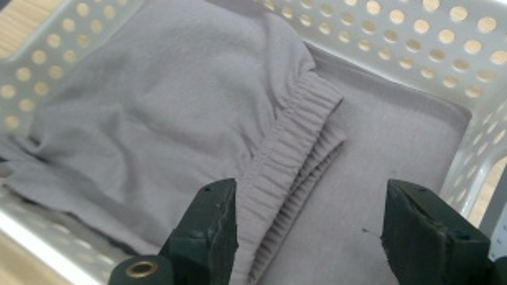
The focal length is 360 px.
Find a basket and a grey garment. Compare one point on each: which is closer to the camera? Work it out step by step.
Basket: at (486, 50), depth ≈ 19.4 cm
Grey garment: at (196, 104), depth ≈ 22.8 cm
Compare the depths: 19.4 < 22.8
Answer: basket
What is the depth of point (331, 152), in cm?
22.3
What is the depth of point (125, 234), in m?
0.193
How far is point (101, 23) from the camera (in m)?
0.261
